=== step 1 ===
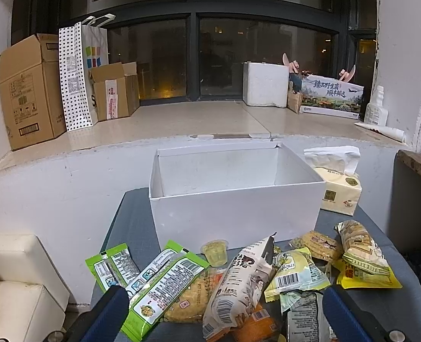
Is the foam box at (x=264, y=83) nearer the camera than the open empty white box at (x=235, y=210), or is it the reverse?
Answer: the open empty white box
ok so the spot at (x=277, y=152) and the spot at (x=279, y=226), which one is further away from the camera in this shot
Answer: the spot at (x=277, y=152)
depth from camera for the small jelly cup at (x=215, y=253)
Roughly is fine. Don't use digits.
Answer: thirty-five centimetres
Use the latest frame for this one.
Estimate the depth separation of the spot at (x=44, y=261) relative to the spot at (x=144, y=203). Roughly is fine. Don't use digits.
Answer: eleven centimetres
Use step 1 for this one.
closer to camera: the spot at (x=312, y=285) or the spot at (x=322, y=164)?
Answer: the spot at (x=312, y=285)
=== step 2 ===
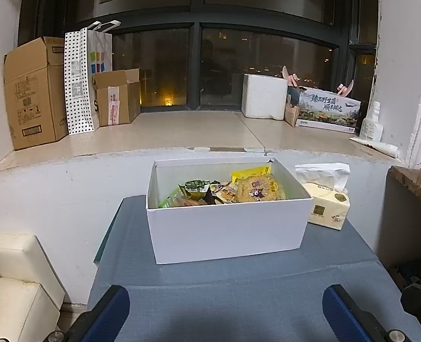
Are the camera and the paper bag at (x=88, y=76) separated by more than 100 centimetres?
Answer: no
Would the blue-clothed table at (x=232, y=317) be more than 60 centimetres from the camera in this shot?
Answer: no
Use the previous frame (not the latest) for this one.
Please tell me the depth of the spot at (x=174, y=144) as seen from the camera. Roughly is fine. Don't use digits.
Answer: fifty-six centimetres
